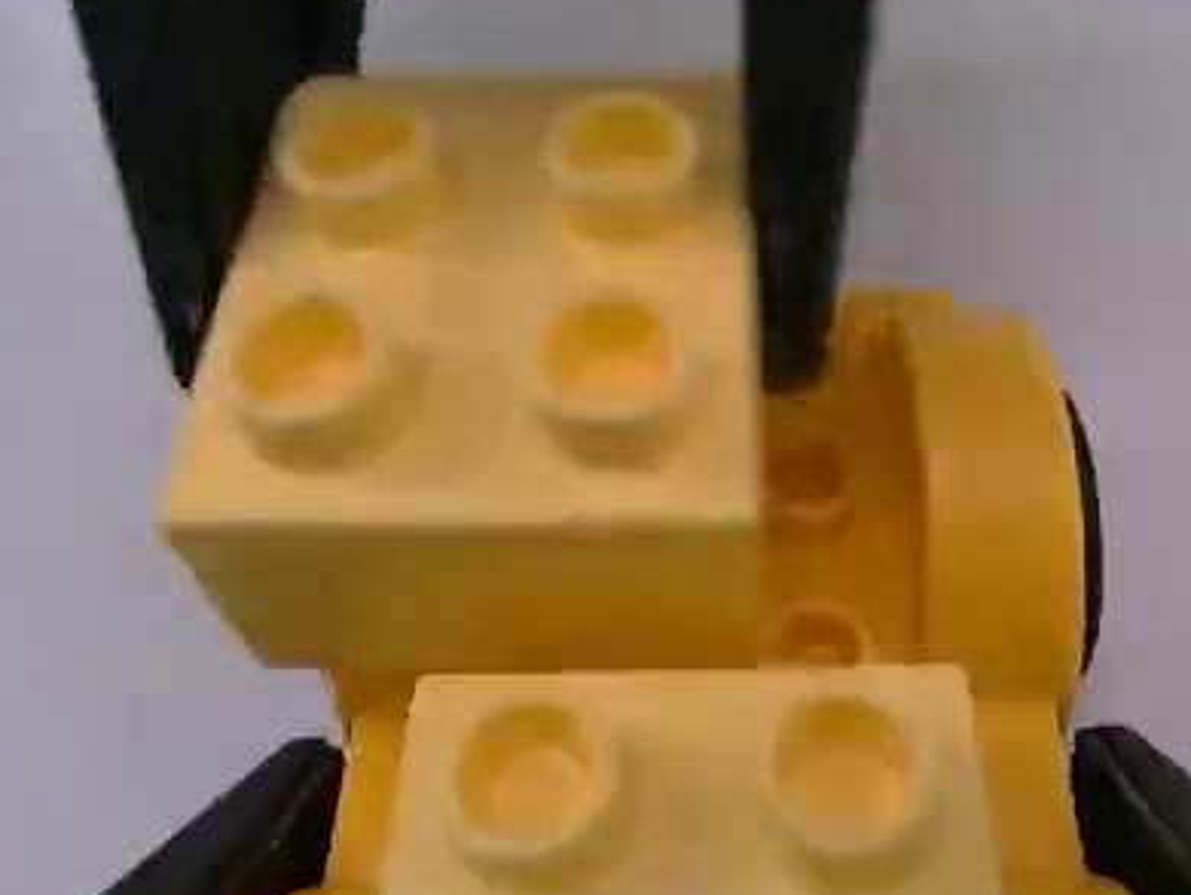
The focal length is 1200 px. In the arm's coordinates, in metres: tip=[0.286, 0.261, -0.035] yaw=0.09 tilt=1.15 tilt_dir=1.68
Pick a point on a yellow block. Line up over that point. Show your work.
Yellow block: at (474, 450)
Where the gripper would land: (720, 804)
Gap right in the image ≈ -0.013 m
Gap up in the image ≈ 0.005 m
Image right, in the arm's axes = (cos(yaw), sin(yaw)) = (cos(0.09), sin(0.09)) = (0.996, 0.090)
Image up, in the arm's axes = (-sin(yaw), cos(yaw)) = (-0.090, 0.996)
Move = gap right · image right + gap up · image up = -0.013 · (0.996, 0.090) + 0.005 · (-0.090, 0.996) = (-0.013, 0.004) m
Target = tip + move = (0.286, 0.261) + (-0.013, 0.004) = (0.273, 0.265) m
Distance to move = √((-0.013)² + 0.004²) = 0.014 m
Lined up before the move (within 0.02 m)? 0.014 < 0.02, so yes
